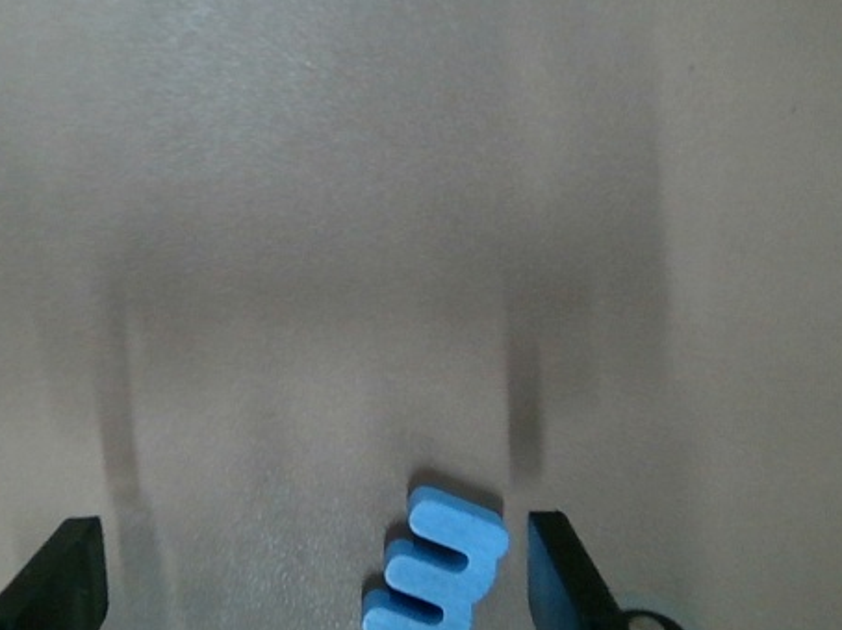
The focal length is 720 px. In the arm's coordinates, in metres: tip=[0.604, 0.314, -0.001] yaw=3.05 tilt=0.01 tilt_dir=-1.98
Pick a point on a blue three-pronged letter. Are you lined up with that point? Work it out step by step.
Blue three-pronged letter: pixel (436, 564)
Where the gripper would land: (319, 516)
Gap right in the image ≈ 0.027 m
Gap up in the image ≈ -0.010 m
Image right, in the arm's axes = (cos(yaw), sin(yaw)) = (cos(3.05), sin(3.05)) = (-0.996, 0.091)
Image up, in the arm's axes = (-sin(yaw), cos(yaw)) = (-0.091, -0.996)
Move = gap right × image right + gap up × image up = 0.027 × (-0.996, 0.091) + (-0.010) × (-0.091, -0.996) = (-0.026, 0.012) m
Target = tip + move = (0.604, 0.314) + (-0.026, 0.012) = (0.578, 0.326) m
Length of the move = √((-0.026)² + 0.012²) = 0.029 m
Lined up (within 0.02 m)? 0.029 ≥ 0.02, so no
